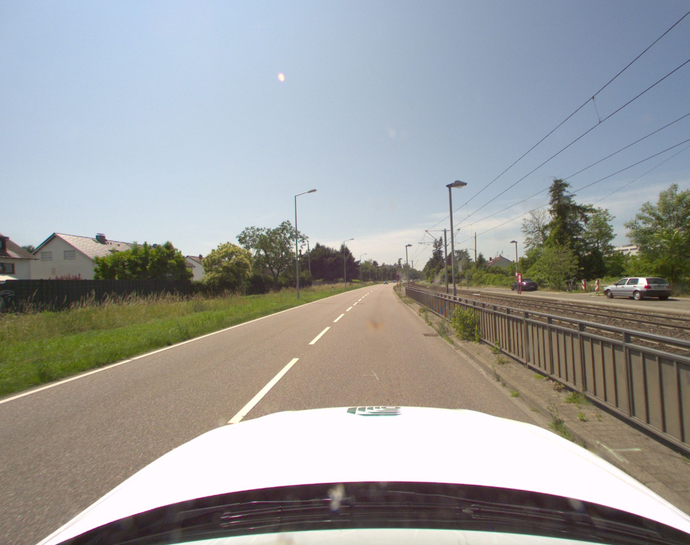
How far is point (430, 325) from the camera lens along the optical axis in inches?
419

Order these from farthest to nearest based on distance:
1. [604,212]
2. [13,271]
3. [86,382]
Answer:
[604,212], [13,271], [86,382]

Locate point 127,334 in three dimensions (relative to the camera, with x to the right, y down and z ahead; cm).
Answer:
(-615, 175, 982)

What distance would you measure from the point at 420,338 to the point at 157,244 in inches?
1478

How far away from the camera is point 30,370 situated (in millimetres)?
6339

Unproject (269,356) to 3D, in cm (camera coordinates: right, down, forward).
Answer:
(-150, 168, 677)

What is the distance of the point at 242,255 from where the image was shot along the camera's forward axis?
32149mm

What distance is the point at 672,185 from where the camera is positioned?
21056 mm

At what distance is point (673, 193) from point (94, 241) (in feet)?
252

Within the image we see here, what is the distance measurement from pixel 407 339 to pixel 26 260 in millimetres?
59026

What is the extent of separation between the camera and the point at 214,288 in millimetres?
36422

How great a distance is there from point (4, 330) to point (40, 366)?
4360 mm

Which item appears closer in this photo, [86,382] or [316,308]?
[86,382]

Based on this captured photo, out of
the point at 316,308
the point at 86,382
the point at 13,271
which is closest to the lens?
the point at 86,382

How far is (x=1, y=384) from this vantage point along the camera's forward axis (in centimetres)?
530

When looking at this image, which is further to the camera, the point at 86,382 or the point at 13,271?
the point at 13,271

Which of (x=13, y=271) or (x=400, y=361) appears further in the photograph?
(x=13, y=271)

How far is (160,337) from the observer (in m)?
8.93

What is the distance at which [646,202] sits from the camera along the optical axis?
2203 centimetres

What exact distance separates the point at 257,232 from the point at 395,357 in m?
43.7

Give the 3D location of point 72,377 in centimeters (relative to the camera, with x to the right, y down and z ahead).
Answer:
(-456, 175, 585)

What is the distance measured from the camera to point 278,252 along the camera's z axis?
148 feet

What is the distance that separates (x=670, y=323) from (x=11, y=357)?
53.7ft
